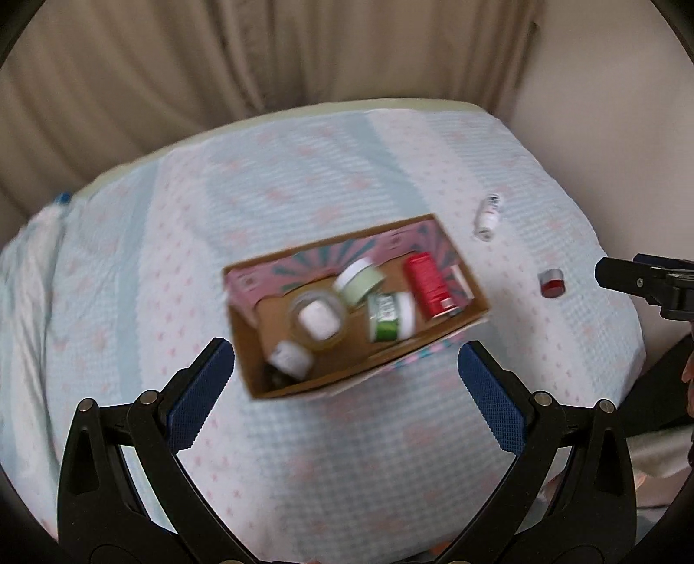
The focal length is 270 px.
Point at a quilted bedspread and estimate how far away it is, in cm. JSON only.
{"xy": [304, 456], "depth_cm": 29.7}
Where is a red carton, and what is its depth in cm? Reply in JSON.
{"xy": [427, 284], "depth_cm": 39.8}
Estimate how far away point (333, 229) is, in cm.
48.3
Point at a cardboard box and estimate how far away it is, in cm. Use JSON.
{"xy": [356, 304], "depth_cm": 37.7}
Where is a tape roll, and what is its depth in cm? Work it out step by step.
Pixel: (319, 321)
Endpoints: (317, 289), (317, 351)
Size in pixels = 351 - 289 = 62 px
True size: about 9.1 cm
Depth = focal length * true size / size in pixels = 270 * 9.1 / 62 = 39.6 cm
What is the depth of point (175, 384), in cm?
6.9
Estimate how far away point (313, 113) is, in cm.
67.0
